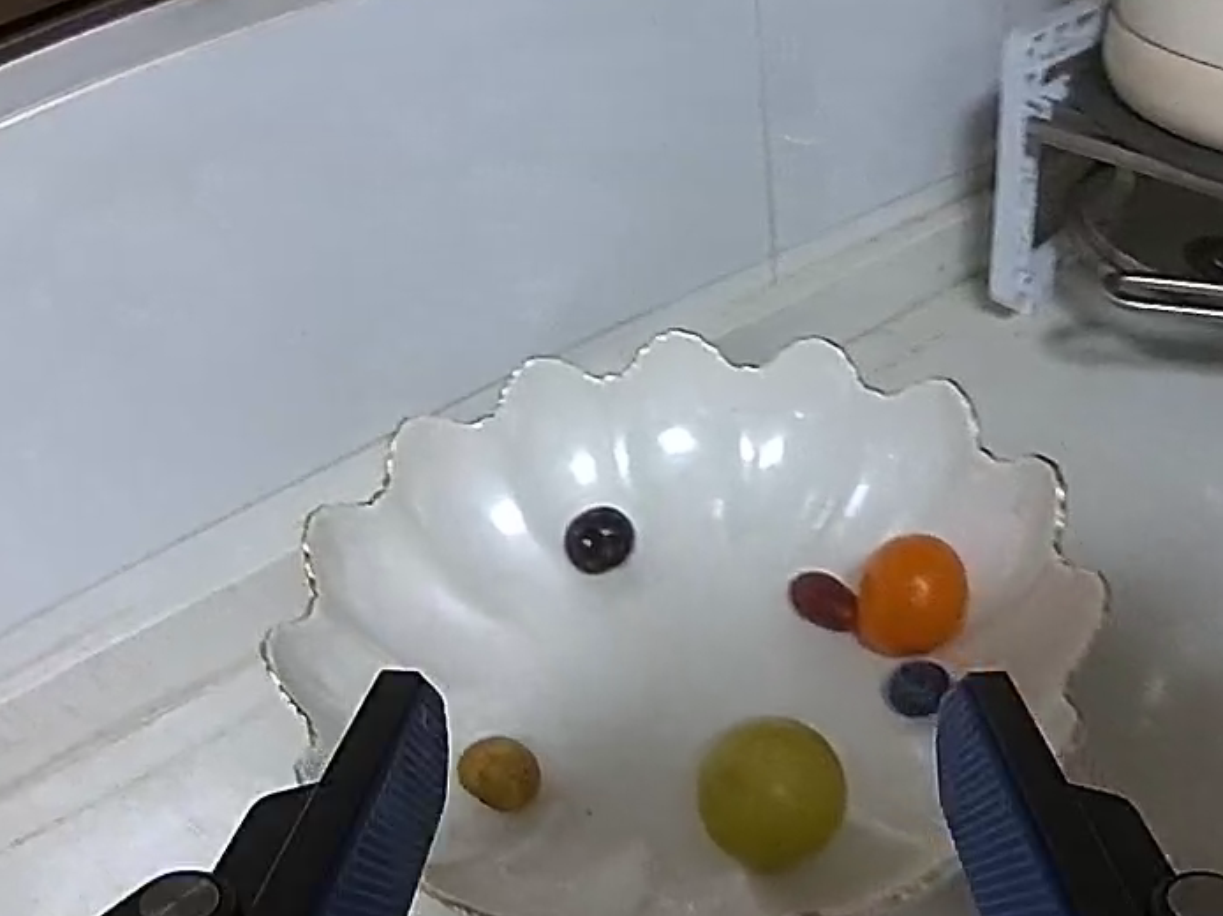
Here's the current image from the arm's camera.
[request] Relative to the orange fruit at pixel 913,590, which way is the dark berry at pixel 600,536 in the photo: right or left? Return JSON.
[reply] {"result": "left"}
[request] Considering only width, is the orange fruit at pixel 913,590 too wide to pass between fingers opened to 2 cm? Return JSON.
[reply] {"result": true}
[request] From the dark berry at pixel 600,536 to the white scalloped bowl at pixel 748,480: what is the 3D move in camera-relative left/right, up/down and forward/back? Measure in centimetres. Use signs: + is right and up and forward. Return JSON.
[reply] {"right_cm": 6, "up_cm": 2, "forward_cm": 3}
